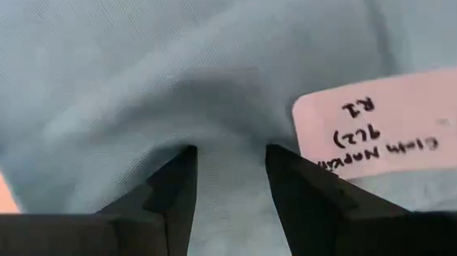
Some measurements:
The lateral move that lines the hand up with the pink label is 6 cm right.
The arm's lateral step to align the jaws with the cloth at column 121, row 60 is 4 cm left.
From the hand camera's perspective, the cloth is offset from the gripper centerline by 4 cm up.
To line up on the pink label, the camera view shows the gripper should go up.
